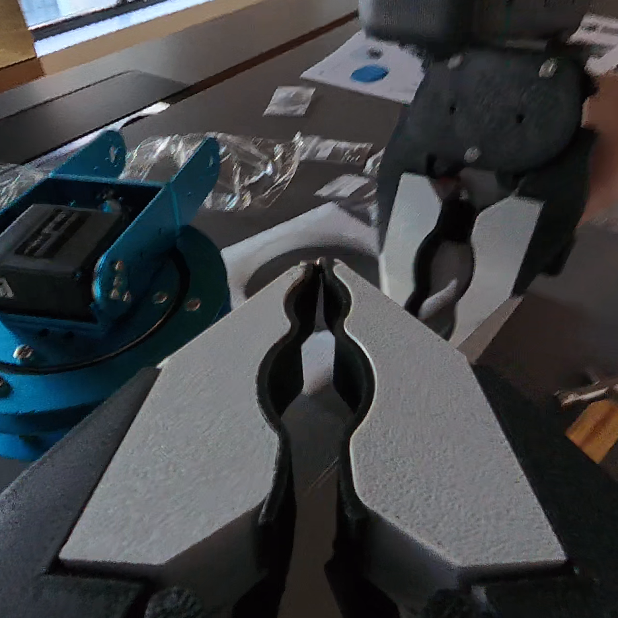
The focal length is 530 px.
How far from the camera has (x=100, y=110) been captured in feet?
1.752

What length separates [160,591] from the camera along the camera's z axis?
0.063m

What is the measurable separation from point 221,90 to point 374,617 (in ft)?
1.708

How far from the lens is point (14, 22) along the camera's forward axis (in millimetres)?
2783

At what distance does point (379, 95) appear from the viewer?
55.0 centimetres

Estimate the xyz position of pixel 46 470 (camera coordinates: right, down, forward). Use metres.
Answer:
(-0.038, 0.024, 0.078)

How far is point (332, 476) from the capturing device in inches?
9.22

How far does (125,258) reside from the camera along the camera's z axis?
0.197 metres

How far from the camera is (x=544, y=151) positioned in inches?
8.35

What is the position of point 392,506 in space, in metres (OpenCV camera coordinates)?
(0.011, 0.027, 0.070)

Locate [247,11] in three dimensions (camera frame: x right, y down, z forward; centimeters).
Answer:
(-8.9, -43.7, 79.5)

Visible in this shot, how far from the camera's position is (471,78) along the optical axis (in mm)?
227

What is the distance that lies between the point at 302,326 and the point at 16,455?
0.133 metres

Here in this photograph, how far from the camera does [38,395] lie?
0.177 m
